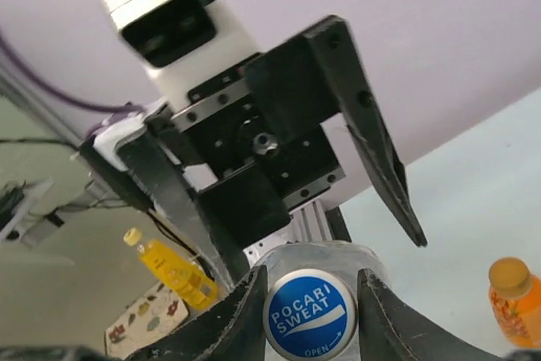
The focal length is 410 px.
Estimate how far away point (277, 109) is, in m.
0.233
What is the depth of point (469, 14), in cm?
73.1
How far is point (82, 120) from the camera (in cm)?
72.1
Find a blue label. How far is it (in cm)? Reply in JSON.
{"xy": [307, 309], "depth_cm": 12.6}
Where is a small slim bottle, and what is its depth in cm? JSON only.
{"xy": [520, 301], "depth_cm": 42.6}
